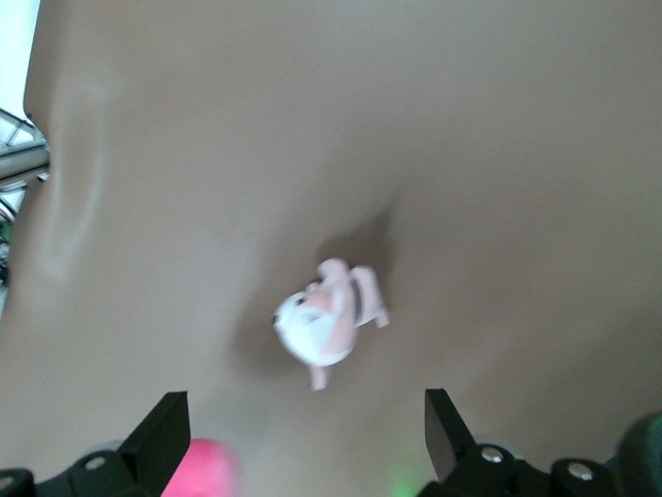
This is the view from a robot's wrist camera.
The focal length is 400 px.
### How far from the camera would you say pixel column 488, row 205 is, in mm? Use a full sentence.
The z-distance from the camera to pixel column 488, row 205 is 594mm.

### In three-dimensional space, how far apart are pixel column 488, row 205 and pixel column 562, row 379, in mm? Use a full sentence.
The distance from pixel column 488, row 205 to pixel column 562, row 379 is 377mm.

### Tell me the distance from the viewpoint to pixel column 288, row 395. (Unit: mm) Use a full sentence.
Pixel column 288, row 395 is at a depth of 807mm.

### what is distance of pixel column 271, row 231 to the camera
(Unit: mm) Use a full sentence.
The scene depth at pixel column 271, row 231 is 651mm.

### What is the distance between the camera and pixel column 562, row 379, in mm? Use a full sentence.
From the lens, pixel column 562, row 379 is about 722mm away.

